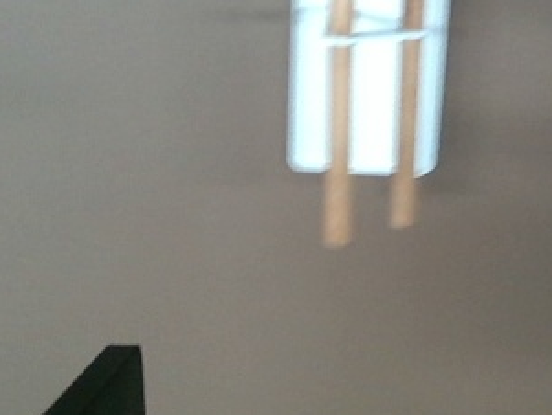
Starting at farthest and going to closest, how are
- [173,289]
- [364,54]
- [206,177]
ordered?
[173,289] → [206,177] → [364,54]

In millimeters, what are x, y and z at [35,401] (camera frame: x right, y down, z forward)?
(-194, 157, 651)

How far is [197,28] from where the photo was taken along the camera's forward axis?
1.676 feet

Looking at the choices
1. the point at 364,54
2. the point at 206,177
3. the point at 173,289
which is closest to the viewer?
the point at 364,54

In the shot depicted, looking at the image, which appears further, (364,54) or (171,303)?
(171,303)

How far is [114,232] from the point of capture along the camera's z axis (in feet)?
1.908

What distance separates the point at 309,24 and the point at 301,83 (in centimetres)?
4.3

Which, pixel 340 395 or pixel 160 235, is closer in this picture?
pixel 160 235

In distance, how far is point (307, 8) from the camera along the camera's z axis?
48.9 cm

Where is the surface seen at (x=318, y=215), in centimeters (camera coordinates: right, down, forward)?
(3.3, 0.6, 55.5)

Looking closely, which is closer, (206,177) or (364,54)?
(364,54)

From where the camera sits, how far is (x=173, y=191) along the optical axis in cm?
56.2

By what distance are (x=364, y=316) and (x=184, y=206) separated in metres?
0.167

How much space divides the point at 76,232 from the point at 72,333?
0.089m

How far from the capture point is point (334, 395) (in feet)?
2.022

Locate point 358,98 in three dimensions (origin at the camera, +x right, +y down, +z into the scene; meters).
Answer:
(0.058, -0.076, 0.491)

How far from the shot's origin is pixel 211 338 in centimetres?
60.9

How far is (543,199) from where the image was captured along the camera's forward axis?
1.727 ft

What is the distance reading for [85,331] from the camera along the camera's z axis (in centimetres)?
61.9

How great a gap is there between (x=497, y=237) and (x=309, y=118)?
176 mm

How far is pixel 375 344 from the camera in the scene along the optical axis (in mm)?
593

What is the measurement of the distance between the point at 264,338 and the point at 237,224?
0.334 ft

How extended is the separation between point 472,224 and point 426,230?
0.036 metres
